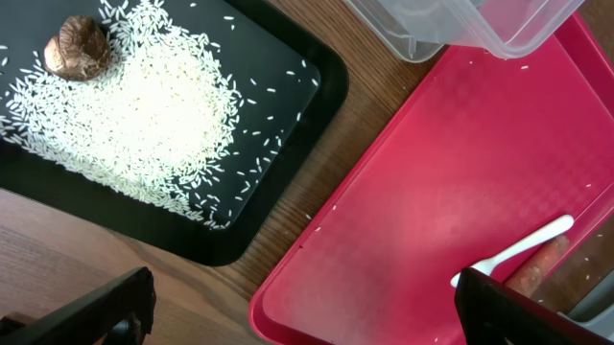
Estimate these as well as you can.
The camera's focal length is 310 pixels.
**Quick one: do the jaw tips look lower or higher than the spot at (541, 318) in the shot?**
Higher.

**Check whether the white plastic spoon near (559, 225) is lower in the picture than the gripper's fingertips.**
No.

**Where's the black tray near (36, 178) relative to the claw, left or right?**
Left.

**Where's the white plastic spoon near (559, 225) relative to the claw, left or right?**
Right.

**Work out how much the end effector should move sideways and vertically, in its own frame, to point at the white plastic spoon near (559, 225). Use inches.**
Right: 11.5 in / down: 5.5 in.

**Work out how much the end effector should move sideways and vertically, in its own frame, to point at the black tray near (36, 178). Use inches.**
Left: 7.6 in / down: 1.1 in.

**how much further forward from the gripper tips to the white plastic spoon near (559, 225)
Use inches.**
~8.8 in.

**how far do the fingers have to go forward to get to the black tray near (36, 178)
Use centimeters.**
~12.5 cm.

